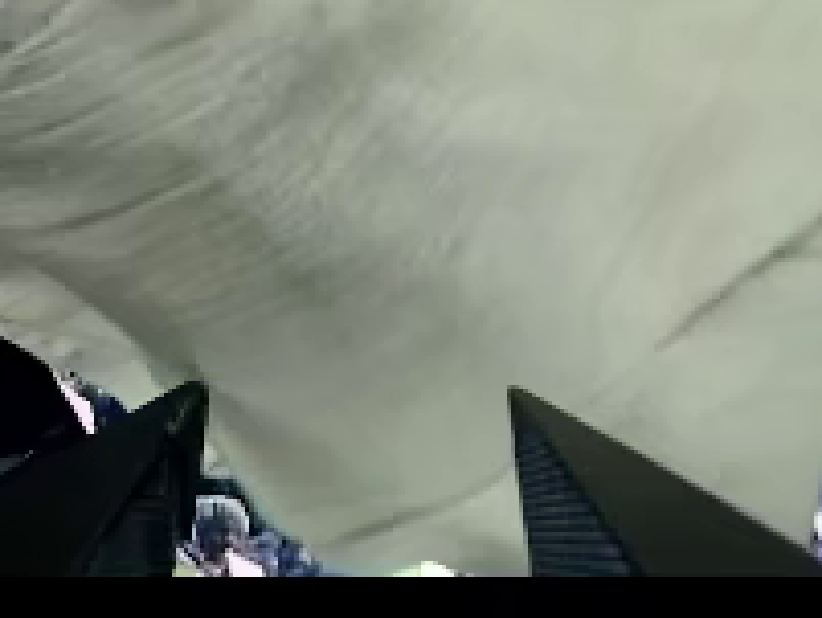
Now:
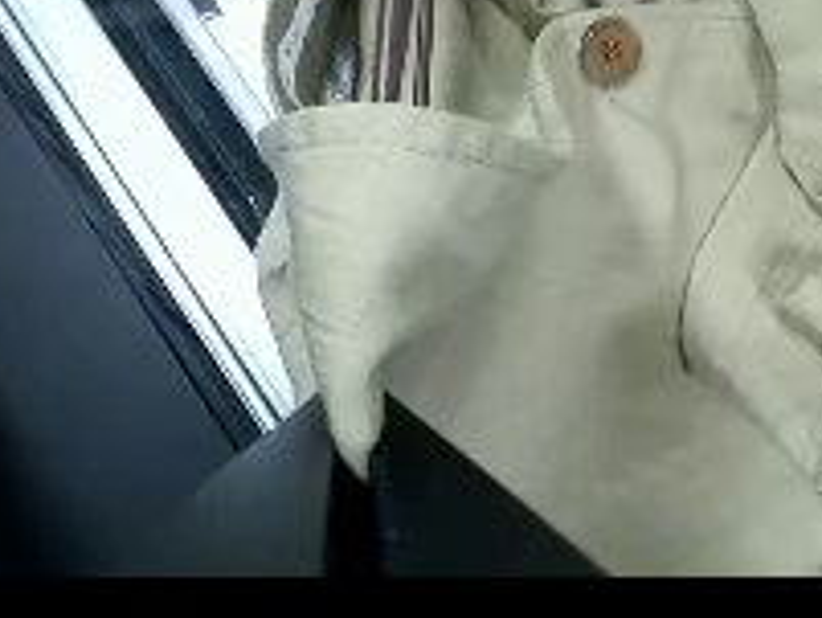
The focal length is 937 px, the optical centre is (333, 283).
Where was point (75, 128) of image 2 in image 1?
out of view
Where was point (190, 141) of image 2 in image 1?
out of view
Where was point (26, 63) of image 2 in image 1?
out of view
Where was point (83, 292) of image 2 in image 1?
out of view
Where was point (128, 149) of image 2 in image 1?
out of view
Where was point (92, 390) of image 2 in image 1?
out of view
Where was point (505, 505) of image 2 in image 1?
on the gripper
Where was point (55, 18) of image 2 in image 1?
out of view
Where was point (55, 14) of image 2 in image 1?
out of view
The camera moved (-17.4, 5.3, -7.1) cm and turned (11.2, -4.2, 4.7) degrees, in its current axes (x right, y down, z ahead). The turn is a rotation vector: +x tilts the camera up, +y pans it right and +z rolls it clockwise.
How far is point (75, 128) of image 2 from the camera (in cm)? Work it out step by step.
Same point in image 1: out of view, so can't triangulate
Depth ≈ 42.9 cm
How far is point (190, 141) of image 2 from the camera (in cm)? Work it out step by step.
Same point in image 1: out of view, so can't triangulate
Depth ≈ 42.5 cm
